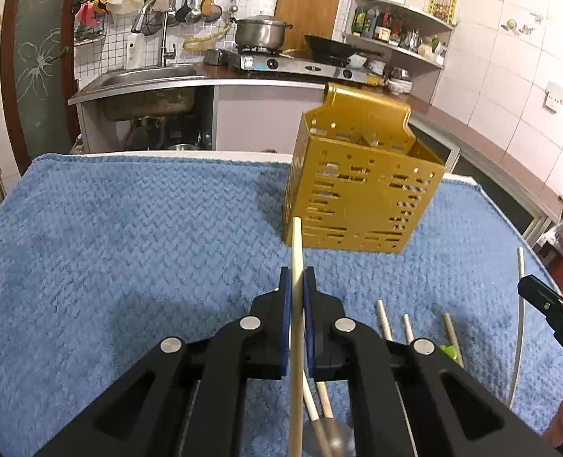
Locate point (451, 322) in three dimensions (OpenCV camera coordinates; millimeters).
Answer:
(189, 110, 226)

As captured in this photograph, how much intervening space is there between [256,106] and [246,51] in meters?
0.30

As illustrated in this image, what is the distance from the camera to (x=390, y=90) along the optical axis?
1.37 m

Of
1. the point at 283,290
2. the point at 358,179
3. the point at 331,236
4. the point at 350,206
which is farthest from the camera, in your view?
the point at 331,236

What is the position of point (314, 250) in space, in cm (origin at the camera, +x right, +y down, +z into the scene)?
(3.6, 2.5, 28.3)

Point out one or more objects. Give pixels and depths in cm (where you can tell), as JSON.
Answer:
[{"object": "blue towel", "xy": [112, 238], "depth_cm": 24.3}, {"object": "yellow holder", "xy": [358, 193], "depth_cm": 23.6}, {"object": "pale wooden chopstick", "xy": [296, 341]}]

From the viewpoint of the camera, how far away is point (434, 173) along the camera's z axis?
220 mm

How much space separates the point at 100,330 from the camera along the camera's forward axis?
170 mm

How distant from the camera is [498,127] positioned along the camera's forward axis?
1018 millimetres

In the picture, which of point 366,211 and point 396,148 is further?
point 396,148

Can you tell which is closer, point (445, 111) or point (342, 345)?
point (342, 345)

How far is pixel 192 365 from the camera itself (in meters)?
0.07

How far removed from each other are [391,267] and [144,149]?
1395mm

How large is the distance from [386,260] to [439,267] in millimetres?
86

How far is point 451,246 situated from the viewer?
0.33 metres

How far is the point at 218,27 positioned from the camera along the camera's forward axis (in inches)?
41.86

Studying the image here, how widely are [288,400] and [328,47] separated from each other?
143.4 centimetres

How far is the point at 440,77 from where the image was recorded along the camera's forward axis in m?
1.27
